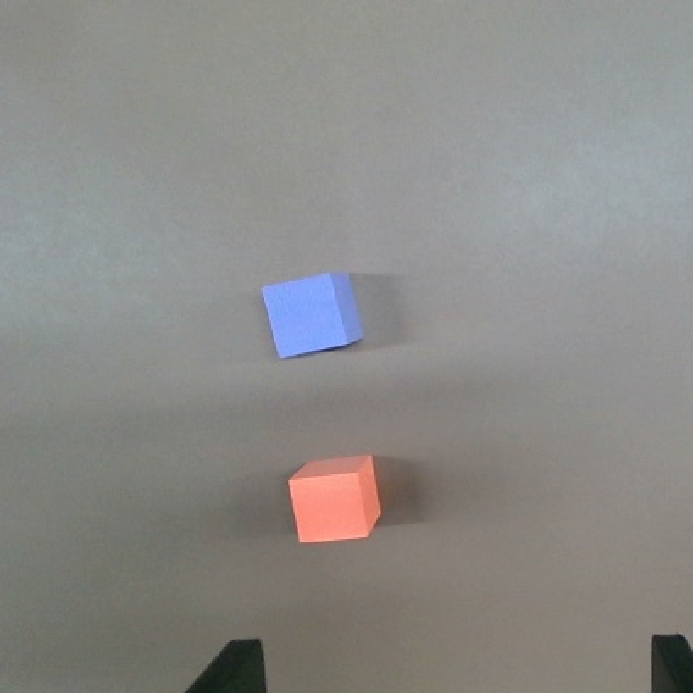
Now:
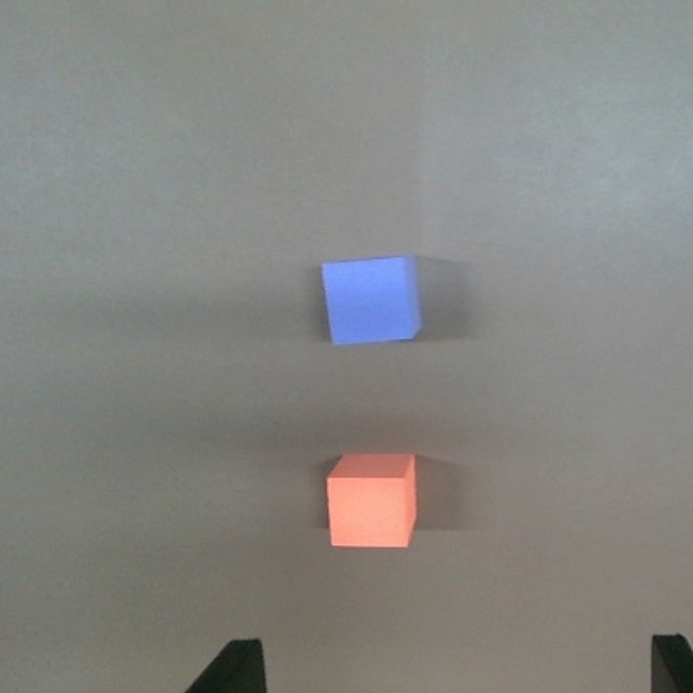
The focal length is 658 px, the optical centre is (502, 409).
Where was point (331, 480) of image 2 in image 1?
[292, 482]
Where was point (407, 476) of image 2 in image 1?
[364, 473]
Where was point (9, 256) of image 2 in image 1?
[1, 317]
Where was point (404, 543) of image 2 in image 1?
[367, 533]
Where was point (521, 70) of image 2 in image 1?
[421, 100]
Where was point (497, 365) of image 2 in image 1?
[437, 363]
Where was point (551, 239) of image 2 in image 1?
[469, 244]
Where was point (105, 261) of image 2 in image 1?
[83, 311]
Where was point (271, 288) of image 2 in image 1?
[229, 318]
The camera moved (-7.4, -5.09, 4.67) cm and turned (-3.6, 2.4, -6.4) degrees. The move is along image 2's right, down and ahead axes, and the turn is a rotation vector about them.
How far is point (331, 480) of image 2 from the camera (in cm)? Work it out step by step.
Same point in image 1: (292, 482)
Lens distortion: small
Without the rotation = (292, 482) rotated by (3.6, -2.4, 6.4) degrees = (258, 416)
Shift in x = 258 − 331 = -73 px
Pixels from centre = 258 − 502 = -244 px
Depth = (focal length × move right − pixels from centre × move ahead) / shift = (658 × (-7.4) − (-244) × 4.67) / (-73) = (-4869.2 − (-1139.48)) / (-73) = -3729.72 / (-73) = 51.1 cm
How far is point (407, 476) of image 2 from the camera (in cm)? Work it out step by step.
Same point in image 1: (364, 473)
Lens distortion: small
Without the rotation = (364, 473) rotated by (3.6, -2.4, 6.4) degrees = (331, 415)
Shift in x = 331 − 407 = -76 px
Pixels from centre = 331 − 502 = -171 px
Depth = (focal length × move right − pixels from centre × move ahead) / shift = (658 × (-7.4) − (-171) × 4.67) / (-76) = (-4869.2 − (-798.57)) / (-76) = -4070.63 / (-76) = 53.6 cm
